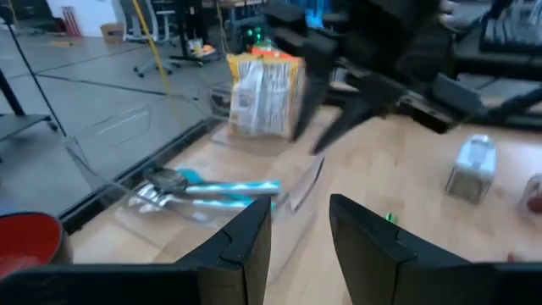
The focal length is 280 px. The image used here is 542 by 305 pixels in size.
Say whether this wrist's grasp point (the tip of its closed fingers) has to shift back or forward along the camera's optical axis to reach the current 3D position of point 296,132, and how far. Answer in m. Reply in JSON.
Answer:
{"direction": "forward", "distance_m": 0.118}

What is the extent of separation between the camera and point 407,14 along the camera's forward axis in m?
0.174

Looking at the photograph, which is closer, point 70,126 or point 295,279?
point 295,279

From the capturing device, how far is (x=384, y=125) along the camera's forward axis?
20.99 inches

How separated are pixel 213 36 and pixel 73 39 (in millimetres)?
3302

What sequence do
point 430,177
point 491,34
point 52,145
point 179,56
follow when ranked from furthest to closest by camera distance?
point 179,56 > point 52,145 > point 491,34 > point 430,177

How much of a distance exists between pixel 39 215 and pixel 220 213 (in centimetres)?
17.2

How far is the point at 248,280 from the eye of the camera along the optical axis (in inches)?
2.48

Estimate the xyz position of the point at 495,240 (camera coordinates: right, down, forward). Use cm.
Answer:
(24.0, 9.1, 29.2)

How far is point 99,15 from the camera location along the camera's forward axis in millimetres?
5261

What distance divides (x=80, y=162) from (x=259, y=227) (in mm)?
280

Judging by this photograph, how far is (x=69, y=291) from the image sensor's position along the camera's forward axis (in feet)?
0.119

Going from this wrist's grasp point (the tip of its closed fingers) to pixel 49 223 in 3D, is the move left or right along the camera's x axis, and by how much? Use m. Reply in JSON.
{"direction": "left", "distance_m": 0.207}

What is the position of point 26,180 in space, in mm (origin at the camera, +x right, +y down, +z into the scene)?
(-1651, 171, 1817)

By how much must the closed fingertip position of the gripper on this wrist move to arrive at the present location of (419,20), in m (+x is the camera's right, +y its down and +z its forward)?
(0.086, -0.108, 0.069)

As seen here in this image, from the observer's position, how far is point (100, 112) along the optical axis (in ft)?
9.211

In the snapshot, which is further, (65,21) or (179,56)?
(65,21)

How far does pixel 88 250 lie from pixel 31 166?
2287 mm

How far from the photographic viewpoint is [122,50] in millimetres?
5037

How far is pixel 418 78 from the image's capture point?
0.671 ft

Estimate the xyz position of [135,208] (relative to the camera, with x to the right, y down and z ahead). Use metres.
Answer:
(-0.170, 0.066, 0.337)

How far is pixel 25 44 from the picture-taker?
5.170 m

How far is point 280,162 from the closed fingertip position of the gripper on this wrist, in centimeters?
32.0

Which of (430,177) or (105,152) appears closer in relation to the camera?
(105,152)

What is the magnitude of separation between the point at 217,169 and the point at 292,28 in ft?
0.818

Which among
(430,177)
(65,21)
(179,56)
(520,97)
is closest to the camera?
(430,177)

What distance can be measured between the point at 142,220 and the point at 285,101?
0.912ft
